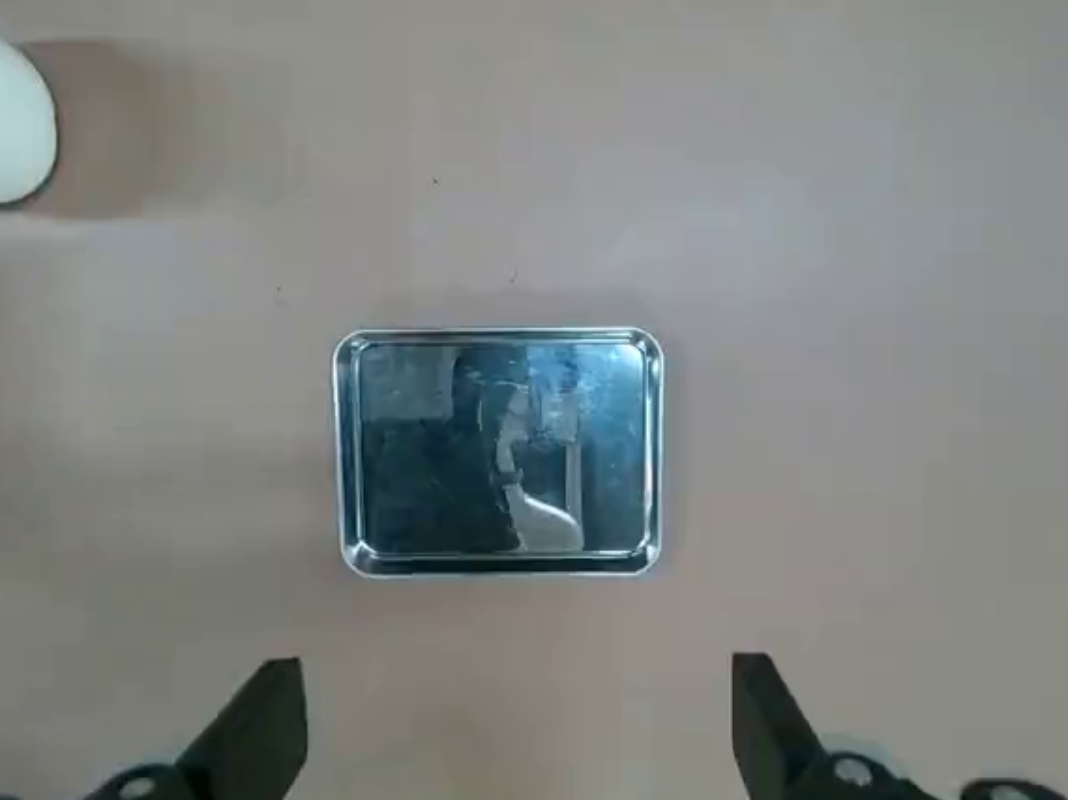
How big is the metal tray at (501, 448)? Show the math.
Physical span ≈ 26.9 cm
Opposite edges: (338, 453), (662, 450)
Span in pixels = √((662 - 338)² + (453 - 450)²) = 324 px
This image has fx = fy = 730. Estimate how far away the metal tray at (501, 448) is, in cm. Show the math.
Distance from the camera = focal length · physical span / span in pixels = 730 · 26.9 / 324 = 60.6 cm
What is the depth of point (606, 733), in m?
0.632
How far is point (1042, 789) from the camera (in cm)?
9.1
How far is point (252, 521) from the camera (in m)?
0.614
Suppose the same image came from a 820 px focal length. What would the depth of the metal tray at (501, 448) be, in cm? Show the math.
Distance from the camera = focal length · physical span / span in pixels = 820 · 26.9 / 324 = 68.1 cm
